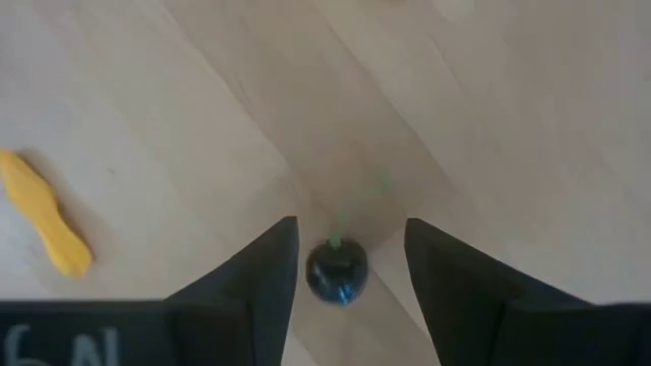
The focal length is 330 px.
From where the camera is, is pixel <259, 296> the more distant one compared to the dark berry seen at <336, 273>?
No.

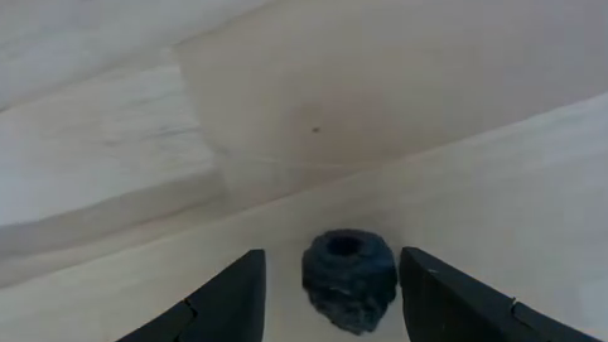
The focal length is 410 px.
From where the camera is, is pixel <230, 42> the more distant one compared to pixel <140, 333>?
Yes.

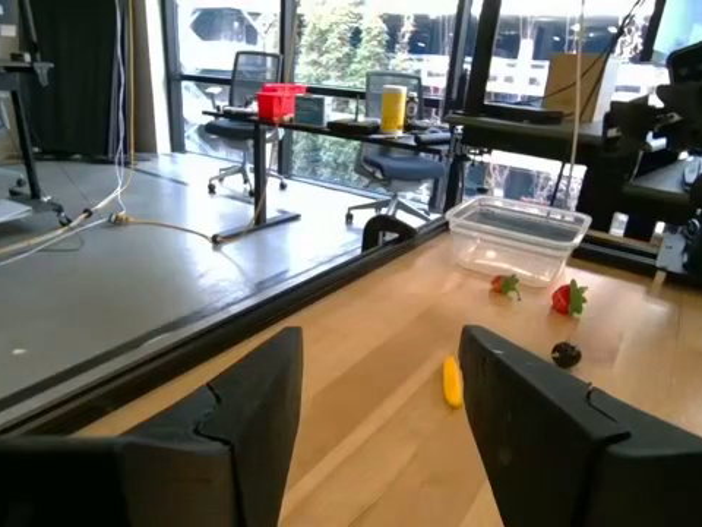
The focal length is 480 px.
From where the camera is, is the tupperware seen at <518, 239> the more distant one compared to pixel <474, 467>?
Yes.

